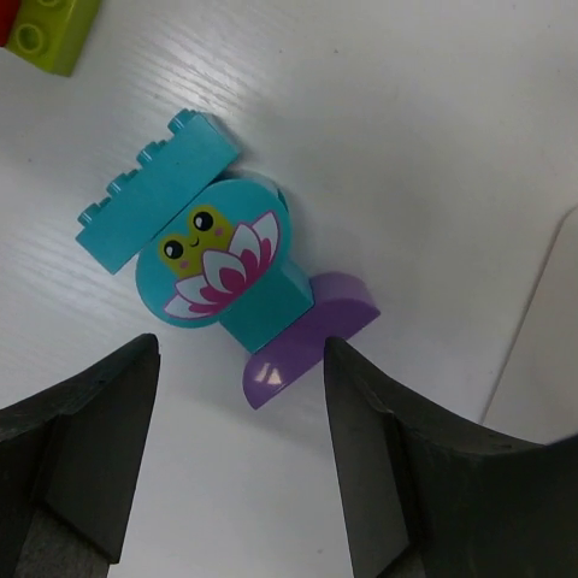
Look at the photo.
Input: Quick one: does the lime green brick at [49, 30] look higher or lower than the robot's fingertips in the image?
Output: higher
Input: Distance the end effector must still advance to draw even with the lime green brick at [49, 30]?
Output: around 8.5 cm
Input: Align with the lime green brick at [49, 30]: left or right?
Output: left
